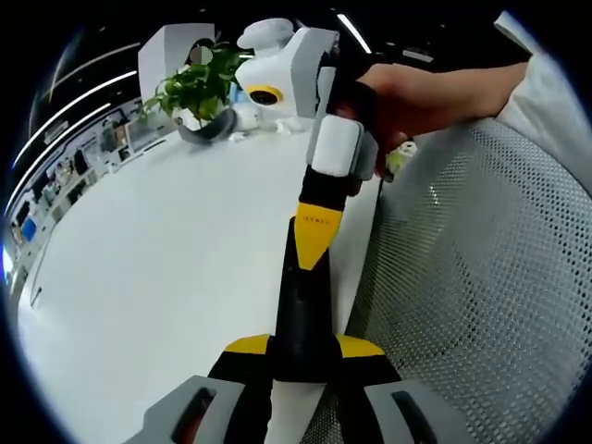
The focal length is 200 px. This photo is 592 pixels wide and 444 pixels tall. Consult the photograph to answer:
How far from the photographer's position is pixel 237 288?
0.153 meters

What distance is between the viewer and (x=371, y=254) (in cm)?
20.0

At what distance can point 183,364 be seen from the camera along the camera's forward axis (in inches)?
3.98

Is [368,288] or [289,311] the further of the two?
[368,288]

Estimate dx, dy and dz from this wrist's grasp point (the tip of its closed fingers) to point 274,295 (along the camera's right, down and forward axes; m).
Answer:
(-0.023, -0.004, 0.025)

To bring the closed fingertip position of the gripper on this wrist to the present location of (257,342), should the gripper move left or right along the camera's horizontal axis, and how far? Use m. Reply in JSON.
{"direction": "left", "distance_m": 0.023}

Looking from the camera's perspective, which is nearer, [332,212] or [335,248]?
[332,212]

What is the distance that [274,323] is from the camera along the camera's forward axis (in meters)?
0.132

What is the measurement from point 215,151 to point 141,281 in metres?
0.361

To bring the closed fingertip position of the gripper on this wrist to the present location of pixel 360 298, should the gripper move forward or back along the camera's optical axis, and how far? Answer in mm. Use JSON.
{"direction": "forward", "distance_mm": 40}

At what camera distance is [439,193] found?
14.2 centimetres

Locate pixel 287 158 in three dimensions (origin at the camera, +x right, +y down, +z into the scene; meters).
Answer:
(-0.035, -0.143, 0.335)

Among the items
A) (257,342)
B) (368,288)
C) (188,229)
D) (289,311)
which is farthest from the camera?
(188,229)

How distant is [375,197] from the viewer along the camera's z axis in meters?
0.242

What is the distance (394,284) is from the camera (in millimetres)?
152

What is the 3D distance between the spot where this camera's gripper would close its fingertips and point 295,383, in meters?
0.050

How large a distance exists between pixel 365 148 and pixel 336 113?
0.084 ft

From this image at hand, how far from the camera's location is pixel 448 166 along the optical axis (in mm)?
134

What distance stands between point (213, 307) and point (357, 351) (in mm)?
116

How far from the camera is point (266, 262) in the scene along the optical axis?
0.172m

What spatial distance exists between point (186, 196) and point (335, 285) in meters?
0.258

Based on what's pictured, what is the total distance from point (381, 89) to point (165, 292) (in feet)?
0.777

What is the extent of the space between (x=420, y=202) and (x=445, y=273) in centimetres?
8.1

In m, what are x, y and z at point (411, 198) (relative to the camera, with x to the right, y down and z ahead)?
(0.109, -0.041, 0.181)

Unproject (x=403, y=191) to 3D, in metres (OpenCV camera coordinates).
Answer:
(0.109, -0.052, 0.197)

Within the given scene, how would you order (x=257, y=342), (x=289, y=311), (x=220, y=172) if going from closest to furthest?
1. (x=257, y=342)
2. (x=289, y=311)
3. (x=220, y=172)
